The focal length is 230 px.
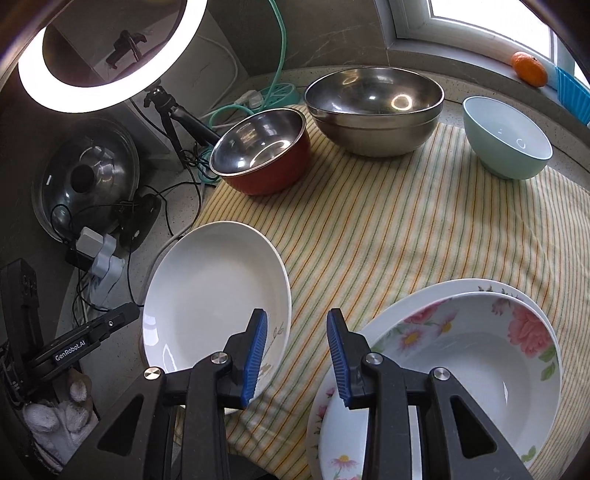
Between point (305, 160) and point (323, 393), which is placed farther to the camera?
point (305, 160)

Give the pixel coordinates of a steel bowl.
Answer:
[374,111]

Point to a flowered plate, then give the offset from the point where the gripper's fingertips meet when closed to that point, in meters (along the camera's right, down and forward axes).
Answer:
[339,425], offset (0.023, 0.058, -0.029)

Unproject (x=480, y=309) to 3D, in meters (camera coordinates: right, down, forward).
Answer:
(0.114, 0.033, 0.104)

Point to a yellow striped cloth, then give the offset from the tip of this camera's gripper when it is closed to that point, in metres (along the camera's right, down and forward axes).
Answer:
(387, 236), offset (0.075, -0.053, 0.049)

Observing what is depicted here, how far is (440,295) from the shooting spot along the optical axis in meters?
0.12

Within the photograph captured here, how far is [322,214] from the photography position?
209 millimetres

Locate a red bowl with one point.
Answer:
(266, 155)

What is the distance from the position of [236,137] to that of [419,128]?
0.20 m

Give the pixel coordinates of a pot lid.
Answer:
(85, 177)

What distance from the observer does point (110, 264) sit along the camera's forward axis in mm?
343

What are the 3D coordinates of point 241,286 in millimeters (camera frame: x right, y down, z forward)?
(-51, 29, 209)

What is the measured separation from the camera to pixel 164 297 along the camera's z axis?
0.22 meters

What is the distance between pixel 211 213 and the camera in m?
0.27

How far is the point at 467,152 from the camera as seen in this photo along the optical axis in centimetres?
18.3

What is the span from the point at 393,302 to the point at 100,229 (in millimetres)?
615

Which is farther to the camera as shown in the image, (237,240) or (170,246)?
(170,246)

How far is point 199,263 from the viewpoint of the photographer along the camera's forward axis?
0.23m

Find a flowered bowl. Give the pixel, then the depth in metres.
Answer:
(461, 366), 0.114 metres

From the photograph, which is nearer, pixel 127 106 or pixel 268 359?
pixel 268 359

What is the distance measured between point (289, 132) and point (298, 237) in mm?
124

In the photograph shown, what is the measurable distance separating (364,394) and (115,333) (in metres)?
0.44

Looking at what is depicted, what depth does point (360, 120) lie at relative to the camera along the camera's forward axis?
153 mm
